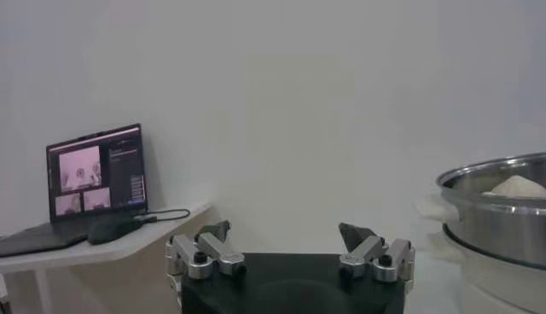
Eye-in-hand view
Q1. Need depth of point column 439, row 25 from the camera. Answer in centimetres. Roughly is fine. Leave out the unit.
A1. 65

Q2. Need depth of point column 230, row 162 from the camera. Answer in centimetres. Roughly is fine. Leave out the unit.
A2. 79

Q3. Need depth of point column 413, row 178 from the camera. Answer in centimetres. Roughly is fine. Leave out the unit.
A3. 68

Q4. Need depth of point column 122, row 223 from the camera. Answer in centimetres. Roughly is fine. Leave out the unit.
A4. 59

Q5. Need depth of point column 61, row 221 from the camera. Answer in centimetres. Roughly is fine. Leave out the unit.
A5. 89

Q6. Need depth of point column 432, row 20 from the camera. Answer in centimetres. Roughly is fine. Leave out the unit.
A6. 65

Q7. How far is point column 61, row 221 from point column 413, row 178? Answer in centimetres. Roughly is fine. Leave out the unit.
A7. 105

Q8. What is the distance between the camera and point column 105, row 301? Answer in centimetres. Roughly is fine. Leave out the unit.
A8. 92

